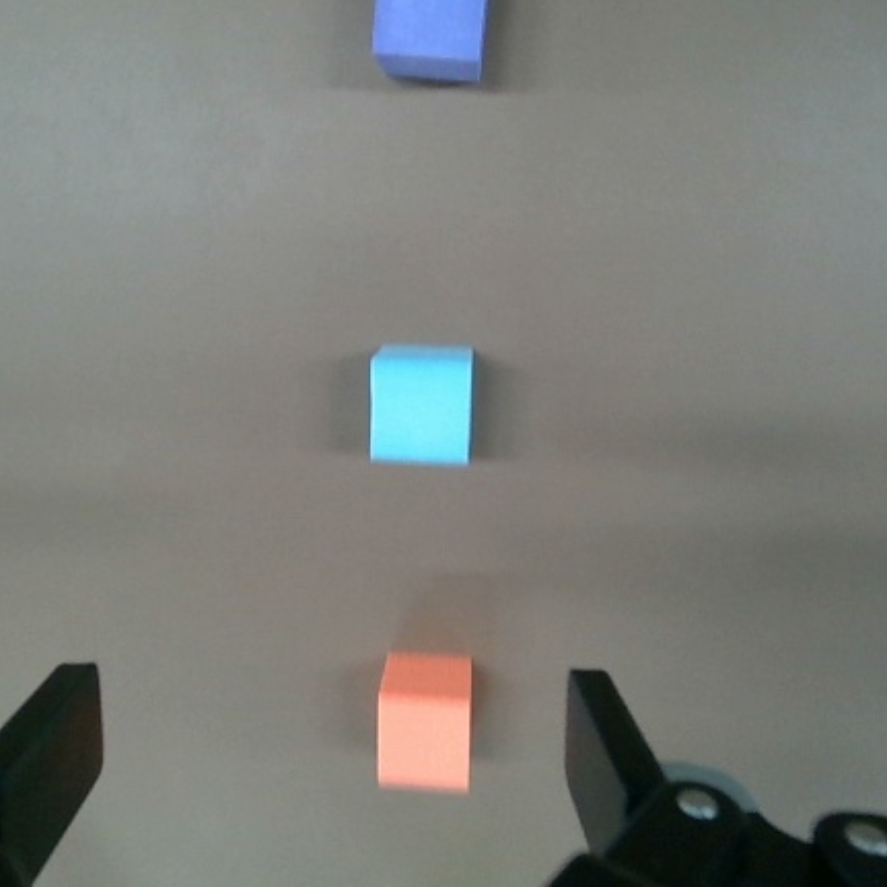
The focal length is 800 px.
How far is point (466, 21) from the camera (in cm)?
42.8
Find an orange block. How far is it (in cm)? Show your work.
Location: (424, 721)
Opposite edges: (424, 653), (424, 789)
Apparent span = 789 - 653 = 136 px
Actual span ~ 8.7 cm
Depth = focal length * actual span / apparent span = 800 * 8.7 / 136 = 51.2 cm
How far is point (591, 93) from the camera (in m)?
0.485
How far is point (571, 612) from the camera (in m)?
0.552
